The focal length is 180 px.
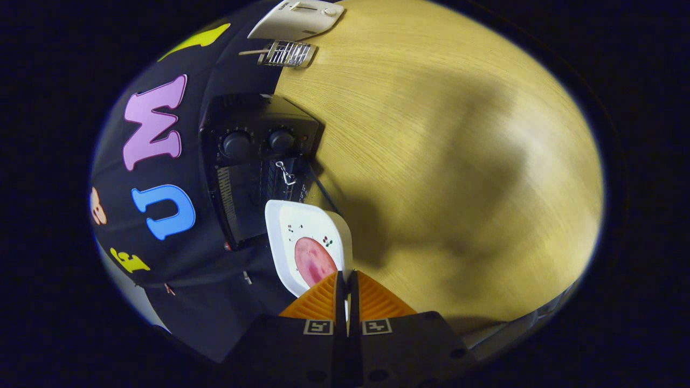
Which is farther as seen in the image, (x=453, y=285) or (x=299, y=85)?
(x=299, y=85)

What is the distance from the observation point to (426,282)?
226 millimetres

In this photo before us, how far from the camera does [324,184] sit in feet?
1.02

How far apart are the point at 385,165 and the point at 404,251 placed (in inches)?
5.54

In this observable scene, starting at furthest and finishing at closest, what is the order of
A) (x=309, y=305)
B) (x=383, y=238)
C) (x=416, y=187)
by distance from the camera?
(x=383, y=238) → (x=416, y=187) → (x=309, y=305)

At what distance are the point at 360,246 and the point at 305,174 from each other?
0.17 meters

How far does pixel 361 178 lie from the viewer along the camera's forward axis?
0.818 feet

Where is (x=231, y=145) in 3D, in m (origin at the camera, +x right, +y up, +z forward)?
(-0.147, 0.079, 0.173)

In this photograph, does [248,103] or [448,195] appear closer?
[448,195]

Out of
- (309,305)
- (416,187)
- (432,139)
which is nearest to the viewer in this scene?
(309,305)

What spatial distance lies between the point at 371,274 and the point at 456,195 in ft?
0.75

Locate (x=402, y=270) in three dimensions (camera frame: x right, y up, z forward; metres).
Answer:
(0.083, -0.126, 0.252)

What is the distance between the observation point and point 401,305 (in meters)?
0.09

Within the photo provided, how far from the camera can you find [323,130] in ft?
0.89

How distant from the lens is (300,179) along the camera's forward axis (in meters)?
0.29

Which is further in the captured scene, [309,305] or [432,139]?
[432,139]

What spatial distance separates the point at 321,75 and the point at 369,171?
22.0 centimetres

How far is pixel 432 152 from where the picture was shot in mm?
170

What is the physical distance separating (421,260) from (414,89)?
0.828 ft

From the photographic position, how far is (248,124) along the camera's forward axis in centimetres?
17.9

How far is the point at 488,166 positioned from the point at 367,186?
0.16 meters

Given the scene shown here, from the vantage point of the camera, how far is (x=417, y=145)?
0.590 ft

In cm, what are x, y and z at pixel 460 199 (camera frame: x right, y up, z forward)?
(11.9, 0.2, 16.5)
